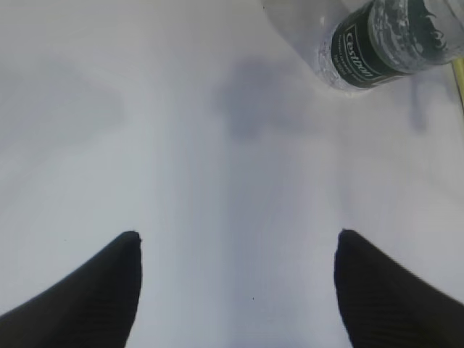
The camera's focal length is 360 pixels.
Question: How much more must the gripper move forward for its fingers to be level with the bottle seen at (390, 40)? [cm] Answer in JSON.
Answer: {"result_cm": 13}

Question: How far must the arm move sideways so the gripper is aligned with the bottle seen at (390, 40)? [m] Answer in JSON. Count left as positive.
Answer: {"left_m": -0.09}

